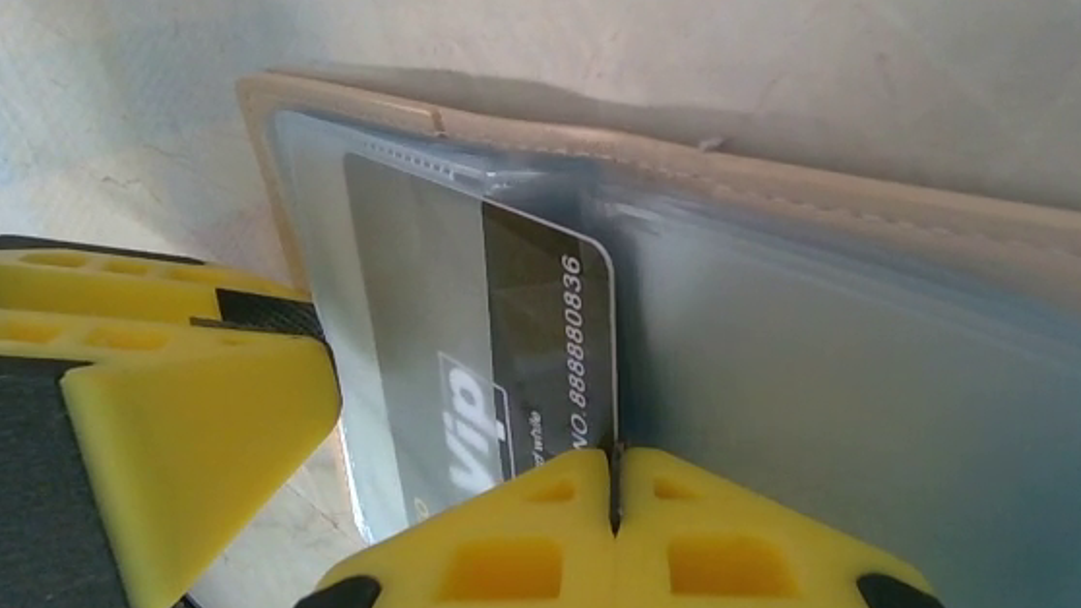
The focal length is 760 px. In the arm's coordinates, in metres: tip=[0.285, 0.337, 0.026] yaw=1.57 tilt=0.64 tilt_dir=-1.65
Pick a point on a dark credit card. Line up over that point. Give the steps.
Dark credit card: at (543, 339)
Where the gripper would land: (674, 431)
Gap right in the picture ~ -0.016 m
Gap up in the picture ~ 0.012 m
Picture right, in the arm's axes = (cos(yaw), sin(yaw)) = (cos(1.57), sin(1.57)) = (0.001, 1.000)
Picture up, in the arm's axes = (-sin(yaw), cos(yaw)) = (-1.000, 0.001)
Move = gap right * picture right + gap up * picture up = -0.016 * (0.001, 1.000) + 0.012 * (-1.000, 0.001) = (-0.012, -0.016) m
Goal = tip + move = (0.285, 0.337) + (-0.012, -0.016) = (0.273, 0.321) m
Length of the move = sqrt((-0.012)**2 + (-0.016)**2) = 0.02000 m
Lined up already (within 0.02 m)? 0.02000 >= 0.02, so no
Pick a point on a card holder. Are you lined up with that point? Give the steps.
Card holder: at (925, 215)
Where the gripper would land: (674, 431)
Gap right in the picture ~ 0.027 m
Gap up in the picture ~ 0.038 m
Picture right, in the arm's axes = (cos(yaw), sin(yaw)) = (cos(1.57), sin(1.57)) = (0.001, 1.000)
Picture up, in the arm's axes = (-sin(yaw), cos(yaw)) = (-1.000, 0.001)
Move = gap right * picture right + gap up * picture up = 0.027 * (0.001, 1.000) + 0.038 * (-1.000, 0.001) = (-0.038, 0.027) m
Goal = tip + move = (0.285, 0.337) + (-0.038, 0.027) = (0.247, 0.364) m
Length of the move = sqrt((-0.038)**2 + 0.027**2) = 0.047 m
Lined up (within 0.02 m)? 0.047 >= 0.02, so no
